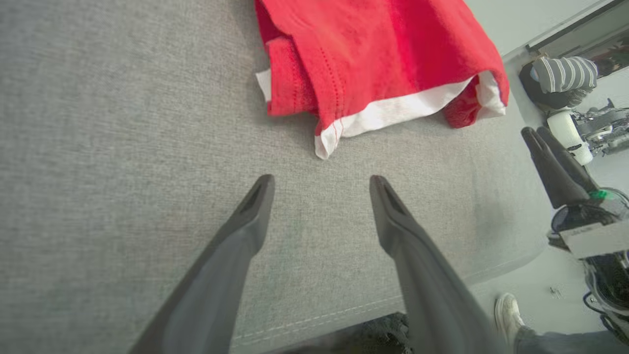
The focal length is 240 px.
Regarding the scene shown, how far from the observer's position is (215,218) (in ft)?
0.384

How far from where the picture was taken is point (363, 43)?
0.135 m

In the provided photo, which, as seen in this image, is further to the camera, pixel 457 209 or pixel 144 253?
pixel 457 209

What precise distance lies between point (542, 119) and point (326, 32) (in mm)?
2845

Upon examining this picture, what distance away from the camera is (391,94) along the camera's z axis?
0.165 meters

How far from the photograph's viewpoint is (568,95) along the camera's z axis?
6.282 ft

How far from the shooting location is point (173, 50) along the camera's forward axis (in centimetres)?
11.8

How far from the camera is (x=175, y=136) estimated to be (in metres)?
0.112

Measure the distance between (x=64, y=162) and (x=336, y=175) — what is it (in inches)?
5.27

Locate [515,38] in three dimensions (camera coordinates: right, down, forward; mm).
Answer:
(772, -509, 884)

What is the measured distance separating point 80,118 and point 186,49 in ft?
0.191

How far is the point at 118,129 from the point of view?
0.329 feet

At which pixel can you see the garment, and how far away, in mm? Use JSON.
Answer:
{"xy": [373, 58], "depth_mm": 145}

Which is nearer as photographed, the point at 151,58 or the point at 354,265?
the point at 151,58

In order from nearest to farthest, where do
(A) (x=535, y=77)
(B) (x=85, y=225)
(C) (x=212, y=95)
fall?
(B) (x=85, y=225) → (C) (x=212, y=95) → (A) (x=535, y=77)

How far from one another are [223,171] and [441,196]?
0.640ft

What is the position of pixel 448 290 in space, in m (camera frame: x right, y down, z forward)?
(0.034, 0.031, 0.060)

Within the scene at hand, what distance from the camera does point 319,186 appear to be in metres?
0.152
